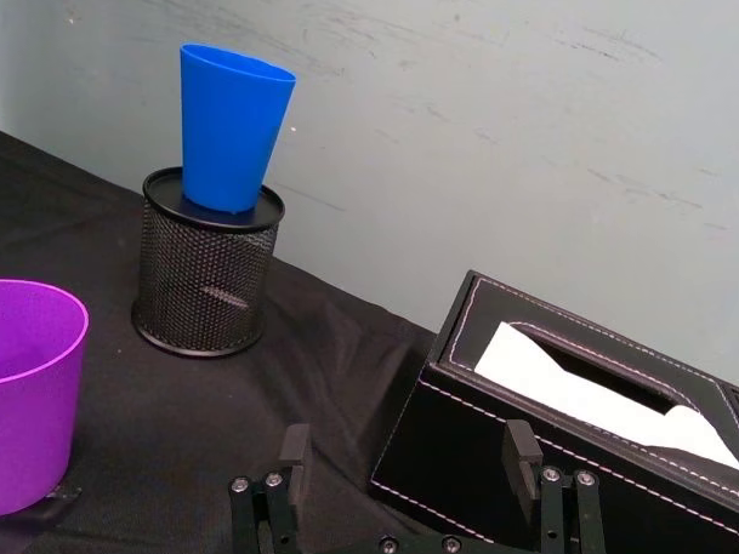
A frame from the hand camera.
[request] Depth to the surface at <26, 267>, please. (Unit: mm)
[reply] 333 mm
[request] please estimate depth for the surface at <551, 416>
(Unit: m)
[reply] 0.207 m
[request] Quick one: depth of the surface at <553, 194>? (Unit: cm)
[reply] 61.4 cm
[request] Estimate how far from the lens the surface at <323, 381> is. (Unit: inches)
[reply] 12.8 in
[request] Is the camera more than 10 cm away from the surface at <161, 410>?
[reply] Yep
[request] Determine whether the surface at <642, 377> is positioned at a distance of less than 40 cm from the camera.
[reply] Yep
